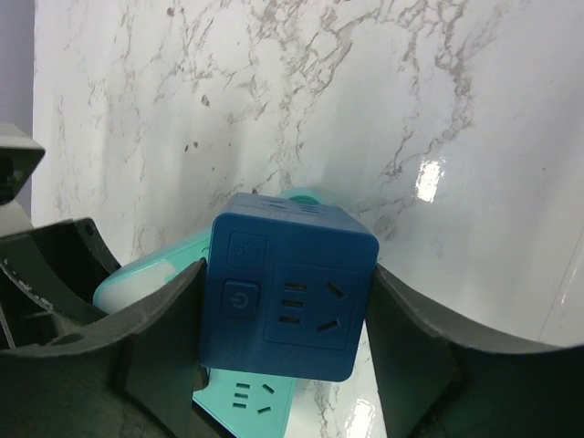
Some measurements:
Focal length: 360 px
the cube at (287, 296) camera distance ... 12.5cm
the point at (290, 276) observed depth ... 12.4cm
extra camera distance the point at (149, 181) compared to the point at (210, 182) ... 4.9cm
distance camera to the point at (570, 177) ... 14.1cm
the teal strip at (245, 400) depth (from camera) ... 19.2cm
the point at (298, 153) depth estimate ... 21.9cm
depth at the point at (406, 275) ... 18.4cm
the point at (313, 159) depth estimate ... 21.3cm
